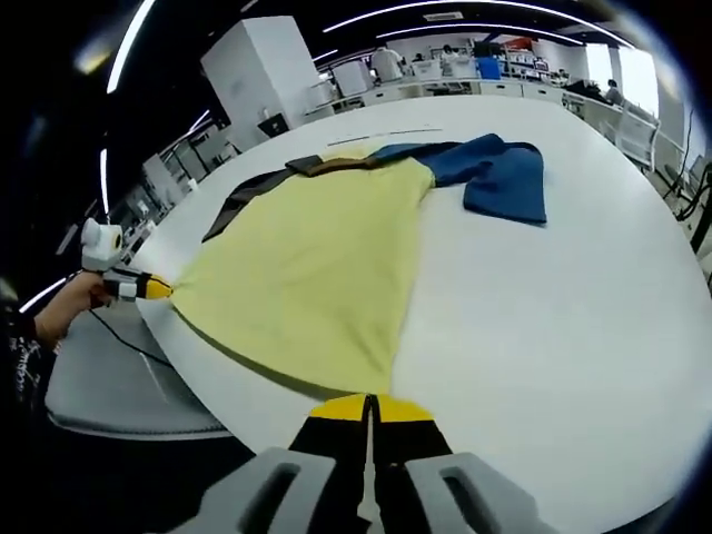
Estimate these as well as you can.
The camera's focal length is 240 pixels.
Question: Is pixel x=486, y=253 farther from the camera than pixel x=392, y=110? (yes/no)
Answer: no

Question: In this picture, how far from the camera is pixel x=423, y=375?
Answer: 0.130 metres

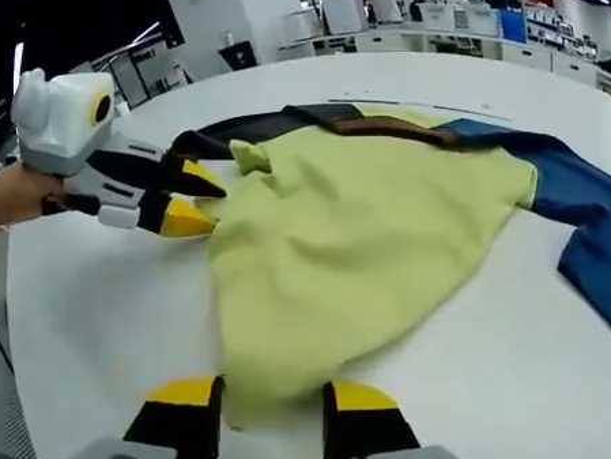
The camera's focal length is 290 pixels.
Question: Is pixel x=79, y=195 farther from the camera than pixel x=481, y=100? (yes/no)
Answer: no

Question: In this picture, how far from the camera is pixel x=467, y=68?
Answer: 0.550 metres

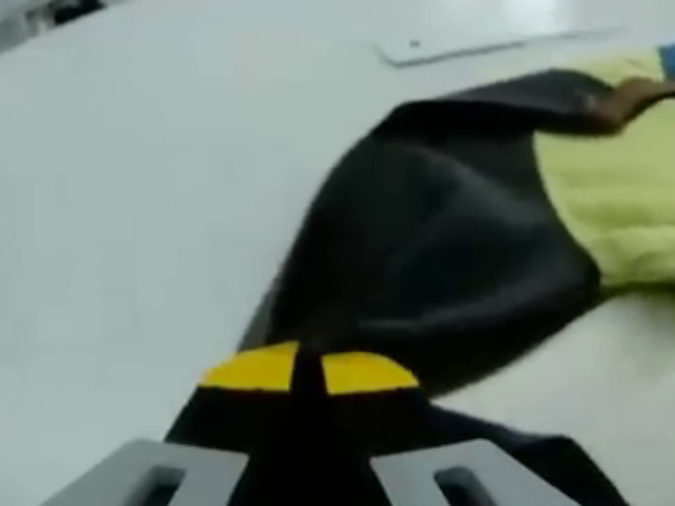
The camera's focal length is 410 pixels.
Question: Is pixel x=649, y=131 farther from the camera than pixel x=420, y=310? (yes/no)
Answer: yes

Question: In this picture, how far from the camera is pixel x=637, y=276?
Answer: 0.130 metres

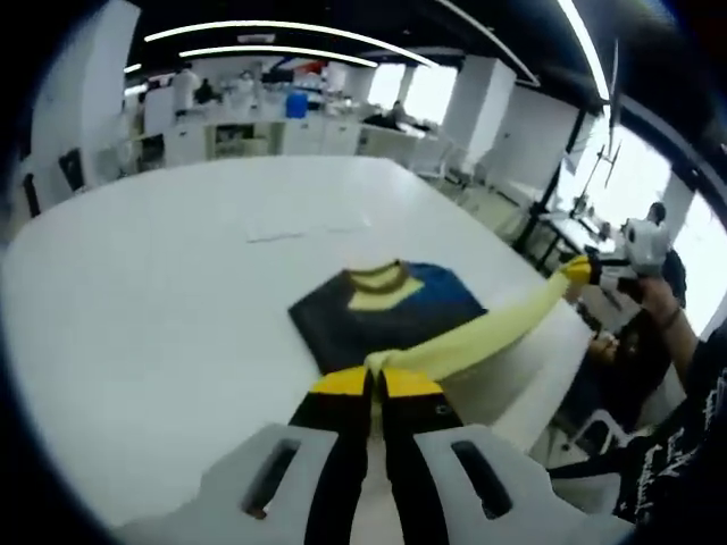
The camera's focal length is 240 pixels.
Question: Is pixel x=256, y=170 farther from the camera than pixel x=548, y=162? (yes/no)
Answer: no

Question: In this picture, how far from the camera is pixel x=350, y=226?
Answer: 0.567 metres

